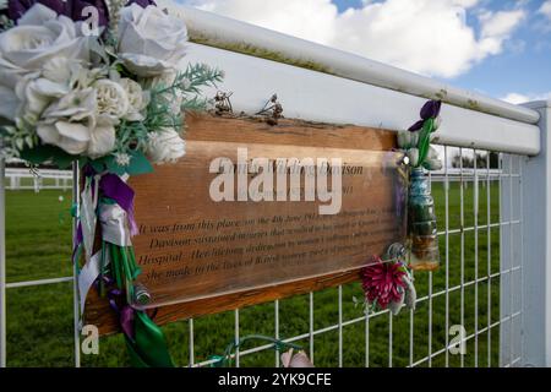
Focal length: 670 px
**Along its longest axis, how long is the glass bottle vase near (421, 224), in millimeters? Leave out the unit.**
184

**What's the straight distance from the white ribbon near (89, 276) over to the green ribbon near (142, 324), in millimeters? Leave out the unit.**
89

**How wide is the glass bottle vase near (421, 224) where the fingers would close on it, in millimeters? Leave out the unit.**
49

